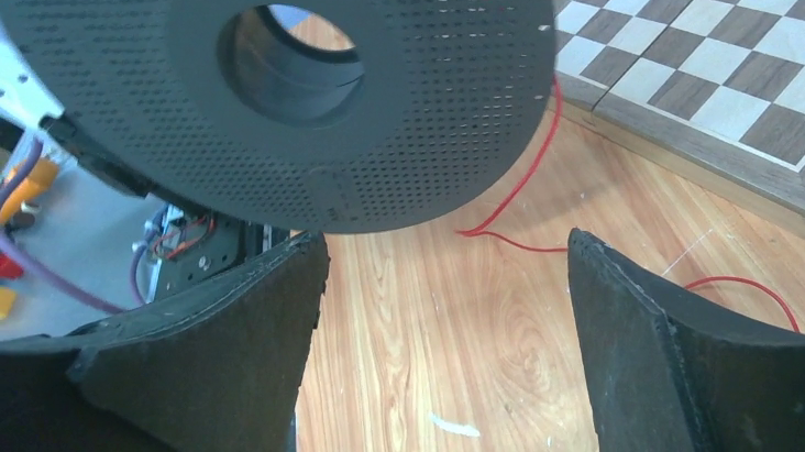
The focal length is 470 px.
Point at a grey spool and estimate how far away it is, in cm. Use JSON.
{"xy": [312, 139], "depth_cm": 19.6}
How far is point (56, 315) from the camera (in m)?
0.503
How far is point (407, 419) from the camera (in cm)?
28.1
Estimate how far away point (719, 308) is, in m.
0.083
